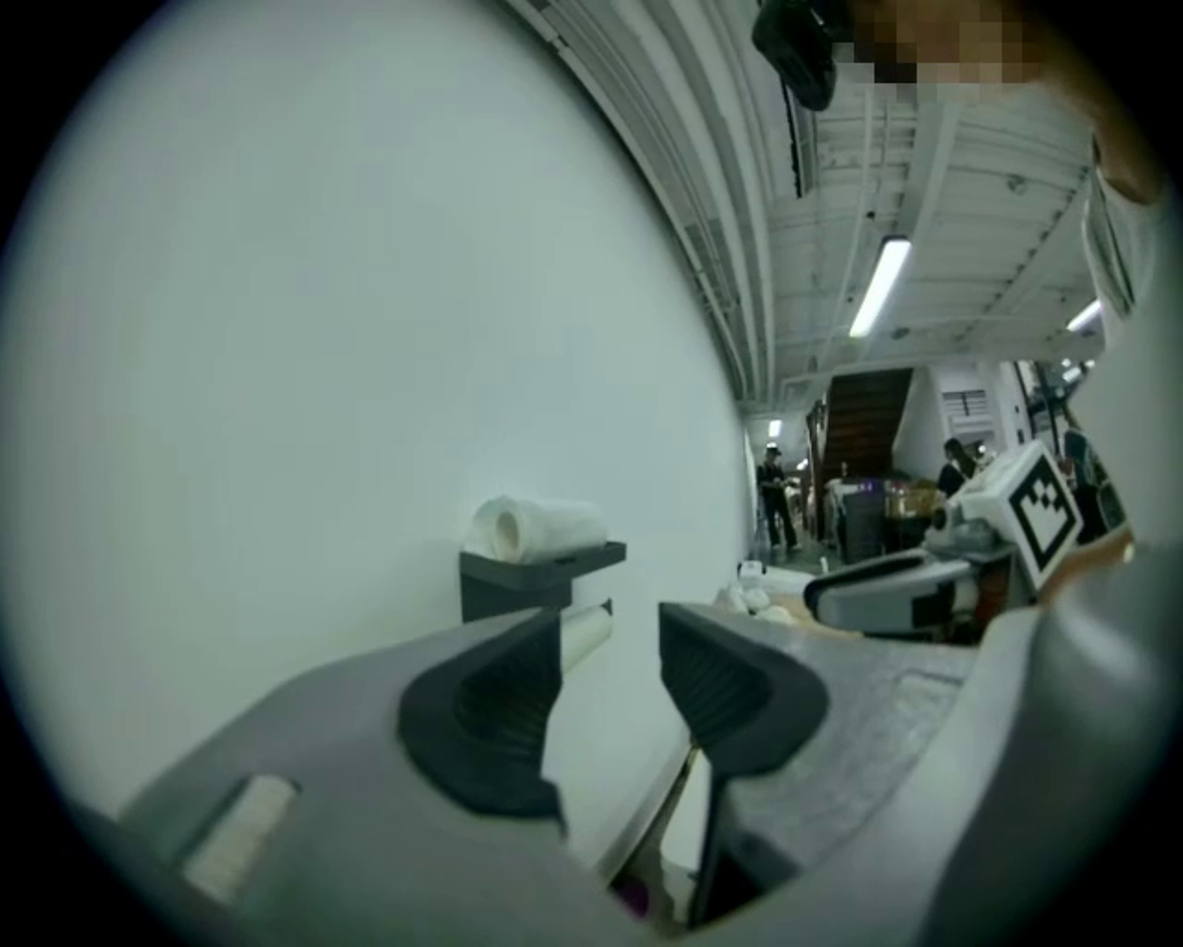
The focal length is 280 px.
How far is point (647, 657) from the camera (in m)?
0.558
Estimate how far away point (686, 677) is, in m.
0.085
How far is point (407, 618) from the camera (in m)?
0.181
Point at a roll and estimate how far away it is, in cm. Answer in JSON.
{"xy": [511, 531], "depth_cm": 22.4}
